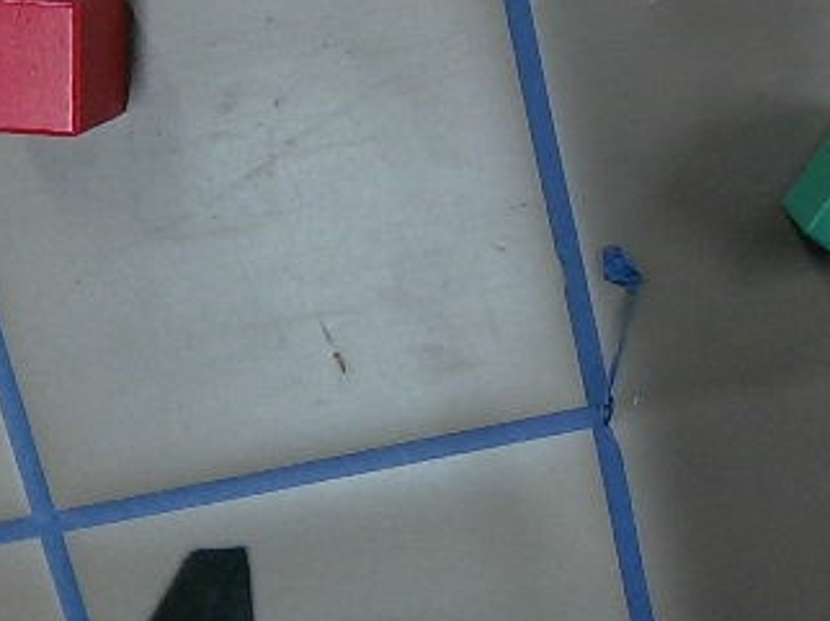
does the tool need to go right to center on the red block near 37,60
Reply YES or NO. NO
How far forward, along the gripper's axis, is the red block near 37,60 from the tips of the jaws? 26.7cm
